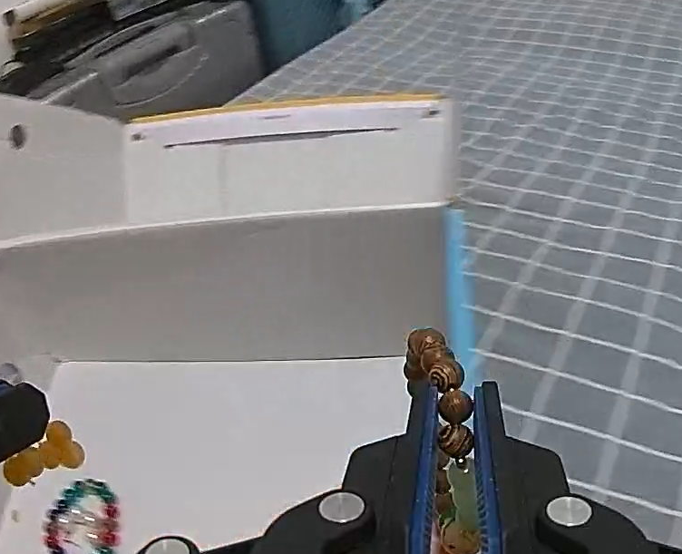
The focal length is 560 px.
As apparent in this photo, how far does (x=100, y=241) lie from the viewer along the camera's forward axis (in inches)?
13.09

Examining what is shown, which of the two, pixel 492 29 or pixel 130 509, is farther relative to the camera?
pixel 492 29

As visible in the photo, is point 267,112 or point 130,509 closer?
point 130,509

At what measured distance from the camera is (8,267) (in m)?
0.355

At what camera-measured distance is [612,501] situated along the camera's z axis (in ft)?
0.837

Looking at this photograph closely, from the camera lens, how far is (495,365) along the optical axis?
34.8 cm

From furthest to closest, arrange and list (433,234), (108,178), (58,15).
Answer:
(58,15), (108,178), (433,234)

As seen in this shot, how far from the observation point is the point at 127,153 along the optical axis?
1.827ft

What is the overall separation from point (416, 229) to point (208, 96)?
0.682 meters

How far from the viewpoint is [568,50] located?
2.590ft

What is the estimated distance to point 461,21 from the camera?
93.0cm

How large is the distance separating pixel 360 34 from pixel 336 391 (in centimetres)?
79.4

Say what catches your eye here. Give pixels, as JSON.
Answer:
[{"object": "brown bead bracelet", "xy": [446, 398]}]

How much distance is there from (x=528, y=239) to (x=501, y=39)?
55.8 centimetres

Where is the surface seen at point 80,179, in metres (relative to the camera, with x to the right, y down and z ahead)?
(-0.248, -0.087, 0.478)

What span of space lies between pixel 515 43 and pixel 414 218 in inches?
27.20

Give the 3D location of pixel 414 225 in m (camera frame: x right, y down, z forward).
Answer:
(0.040, -0.028, 0.299)

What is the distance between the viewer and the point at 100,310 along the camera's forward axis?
1.228 ft
